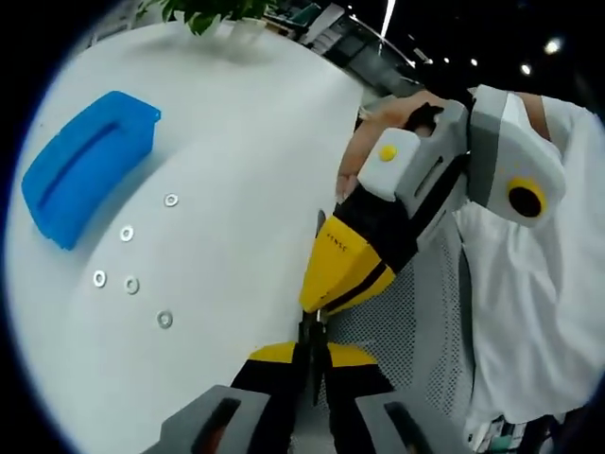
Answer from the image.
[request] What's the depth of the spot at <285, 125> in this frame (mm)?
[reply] It's roughly 323 mm from the lens.
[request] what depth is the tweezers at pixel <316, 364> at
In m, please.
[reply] Depth: 0.094 m.
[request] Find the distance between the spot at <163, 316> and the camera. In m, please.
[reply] 0.126 m, roughly.
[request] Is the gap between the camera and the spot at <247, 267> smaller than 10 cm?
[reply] no
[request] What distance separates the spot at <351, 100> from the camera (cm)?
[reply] Around 68.0 cm.
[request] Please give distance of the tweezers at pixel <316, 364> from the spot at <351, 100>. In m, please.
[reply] Around 0.917 m.
